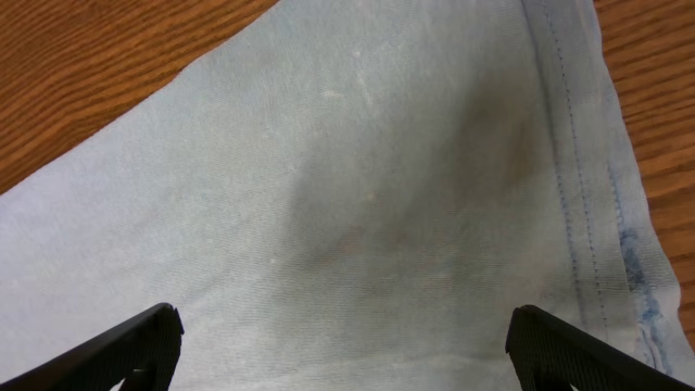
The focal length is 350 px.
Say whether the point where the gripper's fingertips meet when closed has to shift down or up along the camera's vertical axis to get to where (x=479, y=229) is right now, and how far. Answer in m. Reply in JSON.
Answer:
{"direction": "up", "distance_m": 0.021}

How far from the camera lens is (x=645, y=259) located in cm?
12.6

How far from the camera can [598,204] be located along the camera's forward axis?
0.412ft

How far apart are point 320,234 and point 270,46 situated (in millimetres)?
81

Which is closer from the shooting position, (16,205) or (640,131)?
(640,131)

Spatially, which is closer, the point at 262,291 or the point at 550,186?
the point at 550,186

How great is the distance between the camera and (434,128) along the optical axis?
0.440 feet

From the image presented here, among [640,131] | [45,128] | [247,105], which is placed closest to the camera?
[640,131]

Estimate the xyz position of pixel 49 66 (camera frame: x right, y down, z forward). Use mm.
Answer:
(-146, -63, 173)

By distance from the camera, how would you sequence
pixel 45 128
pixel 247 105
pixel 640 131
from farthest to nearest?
pixel 45 128 > pixel 247 105 > pixel 640 131

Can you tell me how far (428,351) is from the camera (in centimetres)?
15.6

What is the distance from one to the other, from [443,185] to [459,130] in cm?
2.2

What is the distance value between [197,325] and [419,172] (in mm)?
141

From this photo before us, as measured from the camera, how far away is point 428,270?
14.7 centimetres

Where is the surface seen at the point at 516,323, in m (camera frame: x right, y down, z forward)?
(0.045, 0.034, 0.092)

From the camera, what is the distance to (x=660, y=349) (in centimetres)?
13.1

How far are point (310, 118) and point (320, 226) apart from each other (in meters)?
0.05

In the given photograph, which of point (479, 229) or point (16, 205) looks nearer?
point (479, 229)

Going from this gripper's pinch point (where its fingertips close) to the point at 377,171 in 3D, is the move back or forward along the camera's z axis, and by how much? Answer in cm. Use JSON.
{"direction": "forward", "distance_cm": 4.8}

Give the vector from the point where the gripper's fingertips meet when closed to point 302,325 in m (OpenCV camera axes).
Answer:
(-0.020, 0.028, 0.074)

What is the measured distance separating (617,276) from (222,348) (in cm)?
18.2

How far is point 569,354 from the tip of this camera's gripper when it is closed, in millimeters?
52

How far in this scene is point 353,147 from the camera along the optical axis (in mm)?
143

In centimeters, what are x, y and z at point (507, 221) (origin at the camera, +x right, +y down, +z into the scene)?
(6.3, 1.0, 13.5)

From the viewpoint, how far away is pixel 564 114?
0.12 m

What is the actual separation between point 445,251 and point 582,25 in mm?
92

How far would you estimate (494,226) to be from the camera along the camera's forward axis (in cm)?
13.6
